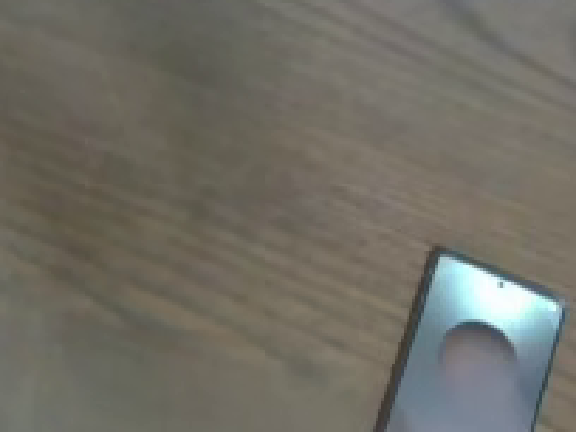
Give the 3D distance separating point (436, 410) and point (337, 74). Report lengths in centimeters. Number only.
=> 19.2
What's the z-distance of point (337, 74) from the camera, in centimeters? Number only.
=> 54.0
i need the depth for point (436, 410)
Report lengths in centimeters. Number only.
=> 48.7
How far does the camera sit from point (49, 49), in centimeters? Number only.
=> 48.8
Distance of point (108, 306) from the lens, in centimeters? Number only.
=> 45.4
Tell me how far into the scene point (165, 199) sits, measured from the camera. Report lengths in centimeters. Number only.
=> 48.3
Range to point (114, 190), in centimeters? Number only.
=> 47.4
